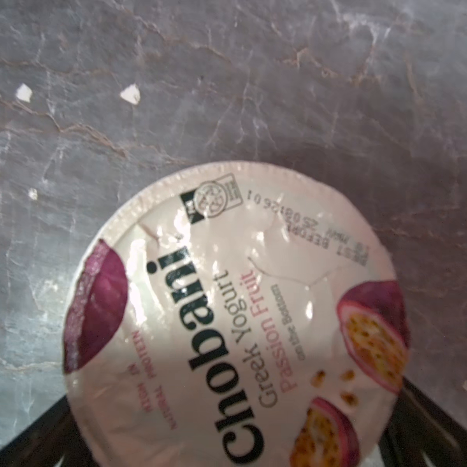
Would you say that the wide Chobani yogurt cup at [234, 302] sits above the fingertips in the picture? Yes.
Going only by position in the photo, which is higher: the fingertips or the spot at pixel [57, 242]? The spot at pixel [57, 242] is higher in the photo.
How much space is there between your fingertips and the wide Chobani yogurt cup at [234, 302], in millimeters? My estimate: 42 millimeters.
